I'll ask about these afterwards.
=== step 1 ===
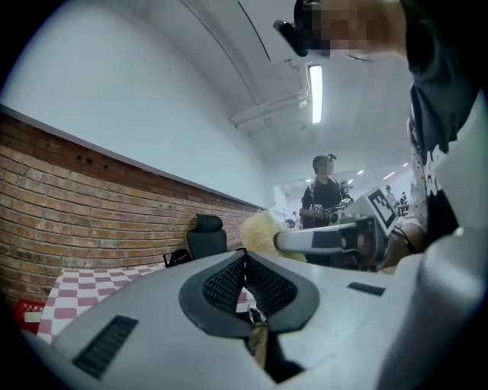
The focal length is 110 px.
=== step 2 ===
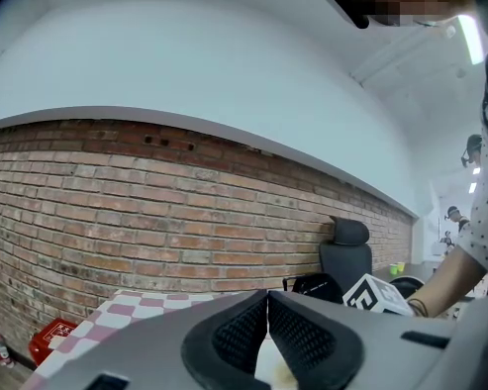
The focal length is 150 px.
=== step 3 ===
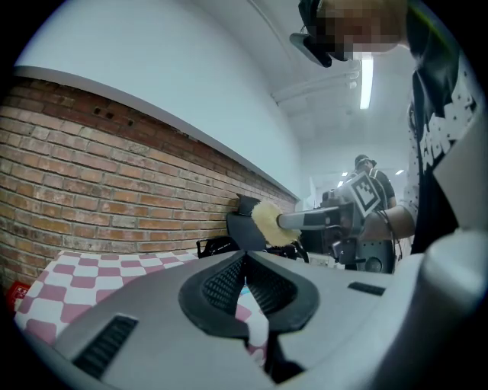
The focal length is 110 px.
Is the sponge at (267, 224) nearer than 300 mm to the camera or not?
Yes.
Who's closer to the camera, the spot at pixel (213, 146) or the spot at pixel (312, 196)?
The spot at pixel (213, 146).
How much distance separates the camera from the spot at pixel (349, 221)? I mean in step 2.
~741 mm.
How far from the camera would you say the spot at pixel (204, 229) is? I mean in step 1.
~1026 mm.
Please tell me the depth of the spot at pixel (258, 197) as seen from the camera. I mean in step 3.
~1323 mm.
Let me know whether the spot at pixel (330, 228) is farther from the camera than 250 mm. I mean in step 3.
No.
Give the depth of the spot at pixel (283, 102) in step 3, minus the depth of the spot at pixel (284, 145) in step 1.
-1658 mm.
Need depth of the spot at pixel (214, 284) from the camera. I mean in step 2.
~571 mm.
